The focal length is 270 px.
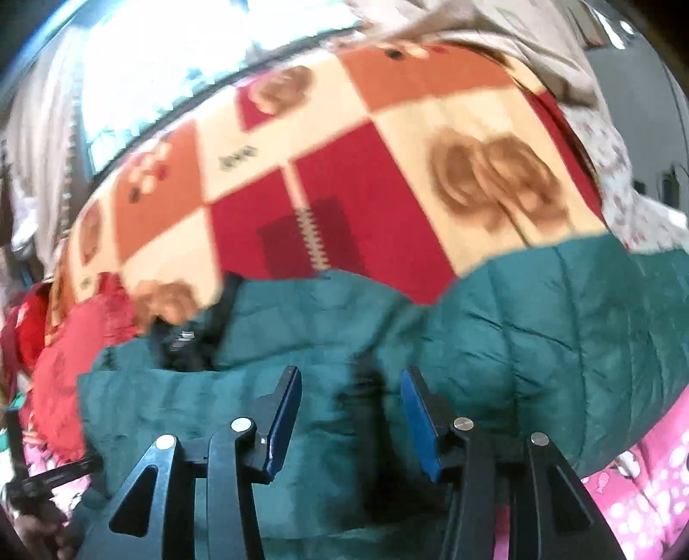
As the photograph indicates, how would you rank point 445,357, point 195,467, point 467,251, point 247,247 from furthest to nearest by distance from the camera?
point 247,247
point 467,251
point 445,357
point 195,467

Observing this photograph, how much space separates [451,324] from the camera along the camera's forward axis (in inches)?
6.78

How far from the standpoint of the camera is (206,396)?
18.5 centimetres

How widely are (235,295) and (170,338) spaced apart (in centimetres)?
11.1

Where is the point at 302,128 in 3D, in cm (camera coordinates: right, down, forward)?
(-6.2, -24.2, 30.1)

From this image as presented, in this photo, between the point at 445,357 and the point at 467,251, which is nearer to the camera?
the point at 445,357

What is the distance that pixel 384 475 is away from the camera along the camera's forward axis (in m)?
0.139

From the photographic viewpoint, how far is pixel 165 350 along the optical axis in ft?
0.867

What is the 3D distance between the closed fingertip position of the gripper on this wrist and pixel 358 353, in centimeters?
8.7

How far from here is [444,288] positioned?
26.9 centimetres

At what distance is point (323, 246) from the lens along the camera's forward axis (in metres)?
0.301

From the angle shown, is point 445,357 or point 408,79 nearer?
point 445,357

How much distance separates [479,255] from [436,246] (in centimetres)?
5.1

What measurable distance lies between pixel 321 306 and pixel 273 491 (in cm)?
16.1

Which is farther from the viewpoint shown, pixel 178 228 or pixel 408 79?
pixel 178 228

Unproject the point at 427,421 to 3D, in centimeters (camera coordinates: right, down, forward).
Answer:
(2.7, 3.9, 7.9)

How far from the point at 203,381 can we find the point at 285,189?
0.802 ft

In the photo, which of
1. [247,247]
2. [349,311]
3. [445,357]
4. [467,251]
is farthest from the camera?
[247,247]

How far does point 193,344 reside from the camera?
0.833ft

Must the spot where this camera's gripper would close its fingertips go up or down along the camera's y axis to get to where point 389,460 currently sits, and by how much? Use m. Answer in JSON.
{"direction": "down", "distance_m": 0.061}

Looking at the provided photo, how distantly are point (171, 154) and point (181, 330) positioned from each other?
321 mm

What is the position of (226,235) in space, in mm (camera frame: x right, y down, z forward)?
(-162, -94, 324)

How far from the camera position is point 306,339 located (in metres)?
0.235

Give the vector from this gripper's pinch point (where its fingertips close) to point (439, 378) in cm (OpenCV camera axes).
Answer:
(6.0, 1.2, 3.5)

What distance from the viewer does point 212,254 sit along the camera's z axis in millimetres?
327

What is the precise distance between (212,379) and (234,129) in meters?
0.359

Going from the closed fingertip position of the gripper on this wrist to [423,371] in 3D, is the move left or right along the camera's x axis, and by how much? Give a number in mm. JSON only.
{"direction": "right", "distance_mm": 52}
